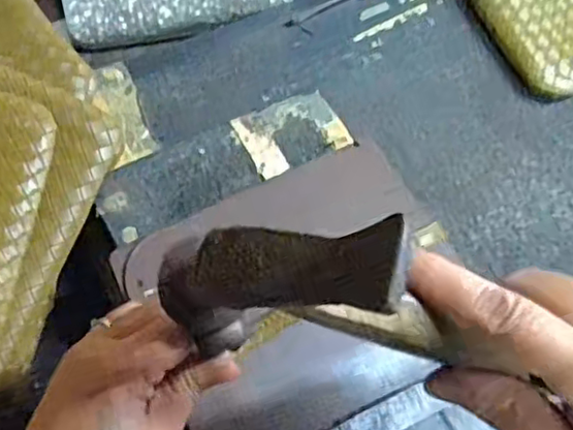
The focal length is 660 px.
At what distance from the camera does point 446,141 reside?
0.49 metres

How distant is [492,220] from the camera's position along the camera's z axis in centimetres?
47.7

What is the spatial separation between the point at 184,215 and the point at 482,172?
0.712 ft

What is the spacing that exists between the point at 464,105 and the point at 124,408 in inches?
13.68

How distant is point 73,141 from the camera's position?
1.225ft

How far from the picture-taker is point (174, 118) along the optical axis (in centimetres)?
46.1

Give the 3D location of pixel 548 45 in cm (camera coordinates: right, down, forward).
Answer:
(18.0, -12.1, 52.4)

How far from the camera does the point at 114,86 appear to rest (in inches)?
18.11

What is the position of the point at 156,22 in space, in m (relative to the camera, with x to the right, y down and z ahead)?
(-0.103, -0.148, 0.501)

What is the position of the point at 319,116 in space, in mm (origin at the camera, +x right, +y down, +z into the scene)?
(17, -63, 439)

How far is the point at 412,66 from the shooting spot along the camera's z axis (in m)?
0.52

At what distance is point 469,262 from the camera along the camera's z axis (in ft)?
1.53

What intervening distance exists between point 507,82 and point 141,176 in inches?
11.15

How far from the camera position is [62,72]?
40.3cm

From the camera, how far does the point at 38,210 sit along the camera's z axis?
35.6cm

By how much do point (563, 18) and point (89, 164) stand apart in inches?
14.70

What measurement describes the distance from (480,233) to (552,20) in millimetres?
182

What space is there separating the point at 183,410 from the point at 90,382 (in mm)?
48
